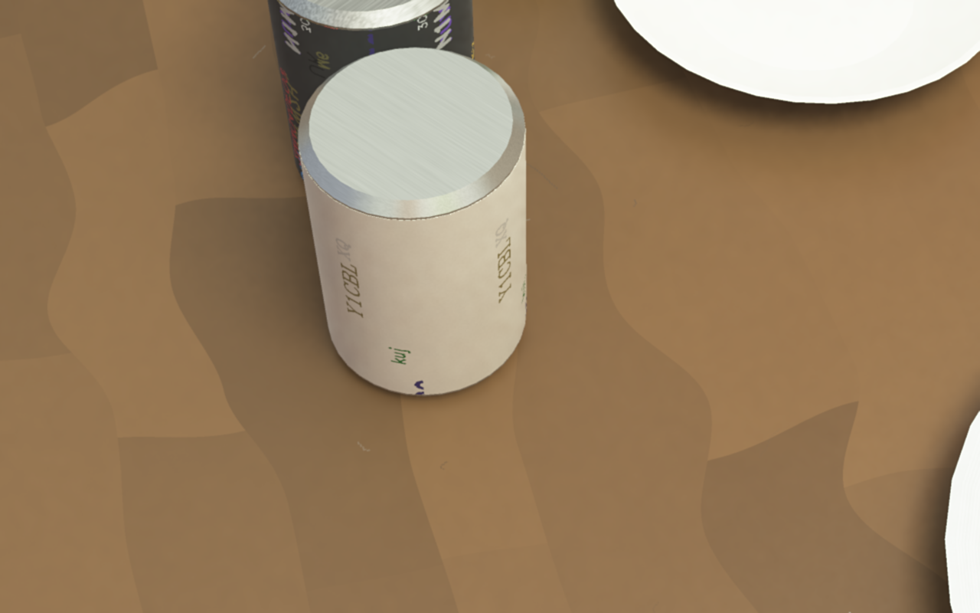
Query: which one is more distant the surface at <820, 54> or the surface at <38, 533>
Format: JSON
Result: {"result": "surface at <820, 54>"}
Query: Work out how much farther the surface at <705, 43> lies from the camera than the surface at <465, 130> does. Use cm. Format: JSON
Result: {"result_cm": 16.3}
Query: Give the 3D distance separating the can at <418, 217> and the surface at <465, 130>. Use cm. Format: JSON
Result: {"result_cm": 3.6}
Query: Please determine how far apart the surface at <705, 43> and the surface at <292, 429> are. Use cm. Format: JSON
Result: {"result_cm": 24.4}
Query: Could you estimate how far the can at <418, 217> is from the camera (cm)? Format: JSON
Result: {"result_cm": 53.3}
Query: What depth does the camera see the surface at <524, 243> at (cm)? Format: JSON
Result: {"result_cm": 59.1}
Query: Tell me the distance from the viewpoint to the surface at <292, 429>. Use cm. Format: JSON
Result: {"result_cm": 61.3}
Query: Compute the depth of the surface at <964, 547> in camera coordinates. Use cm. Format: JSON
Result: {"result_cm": 55.5}
